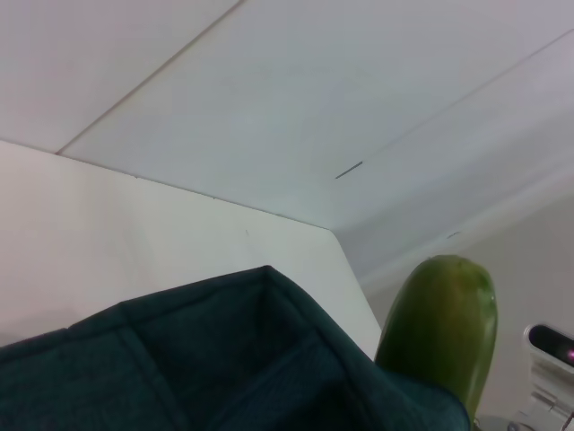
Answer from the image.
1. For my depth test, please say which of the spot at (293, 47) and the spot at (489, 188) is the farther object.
the spot at (489, 188)
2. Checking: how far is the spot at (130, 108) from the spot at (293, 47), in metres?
0.140 meters
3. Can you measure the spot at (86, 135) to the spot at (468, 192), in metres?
0.766 meters
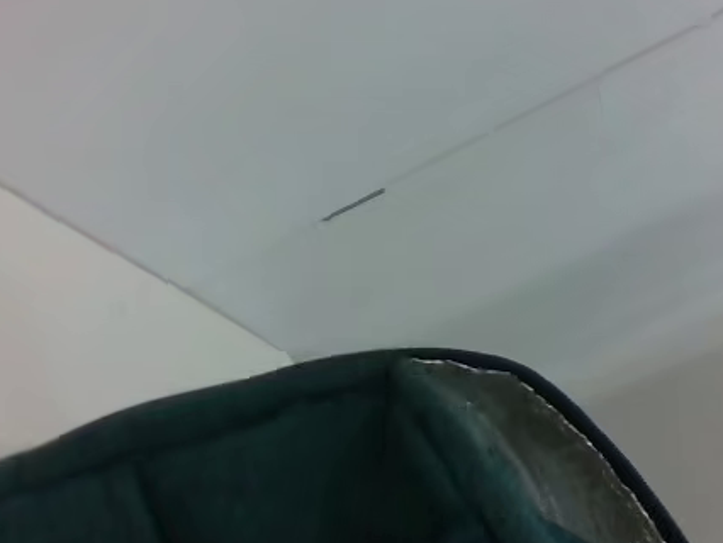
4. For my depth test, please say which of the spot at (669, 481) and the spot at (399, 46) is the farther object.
the spot at (669, 481)
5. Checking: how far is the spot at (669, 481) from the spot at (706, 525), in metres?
0.074 meters
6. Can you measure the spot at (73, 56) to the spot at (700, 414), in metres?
1.159 meters
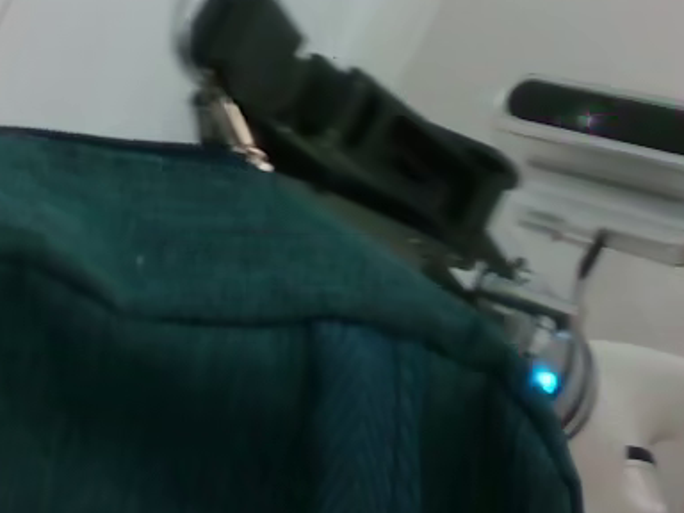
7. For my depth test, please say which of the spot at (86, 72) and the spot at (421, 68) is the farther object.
the spot at (421, 68)
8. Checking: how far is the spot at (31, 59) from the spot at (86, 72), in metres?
0.070 meters
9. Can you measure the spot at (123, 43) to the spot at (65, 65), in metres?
0.068 meters
